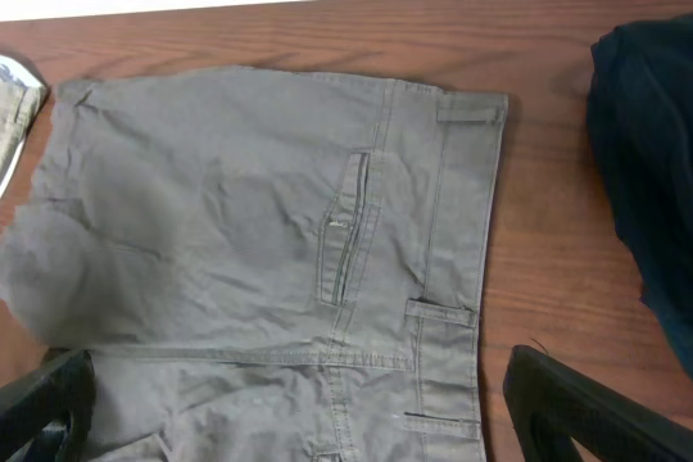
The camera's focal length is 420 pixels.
Centering the tool tip on the grey shorts at x=241, y=248 calls for a sideways translation of 52 mm left.
For the arm to point straight at the navy garment at x=650, y=96, its up/down shift in the gripper's own frame is 40 mm up.
The along-axis distance from the fingertips to the grey shorts at x=241, y=248 works out to 273 mm.
Taken left-right from the claw, the navy garment at x=650, y=96 is located 214 mm right.
